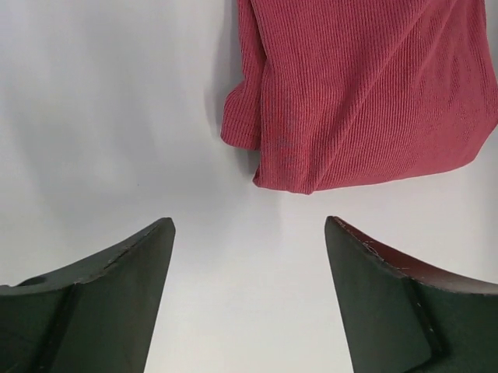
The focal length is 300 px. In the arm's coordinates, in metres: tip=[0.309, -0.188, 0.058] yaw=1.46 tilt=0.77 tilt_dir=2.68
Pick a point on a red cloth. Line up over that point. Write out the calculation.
Red cloth: pixel (358, 93)
Going straight down, the gripper lands at: (224, 203)
Offset right in the image: about 0.074 m
Offset up in the image: about 0.068 m
Image right, in the arm's axes = (cos(yaw), sin(yaw)) = (cos(1.46), sin(1.46)) = (0.111, 0.994)
Image up, in the arm's axes = (-sin(yaw), cos(yaw)) = (-0.994, 0.111)
Move = offset right * image right + offset up * image up = 0.074 * (0.111, 0.994) + 0.068 * (-0.994, 0.111) = (-0.059, 0.081) m
Target = tip + move = (0.309, -0.188) + (-0.059, 0.081) = (0.250, -0.107) m
Length of the move = sqrt((-0.059)^2 + 0.081^2) = 0.100 m
Lined up to begin with (within 0.02 m)? 0.100 >= 0.02, so no
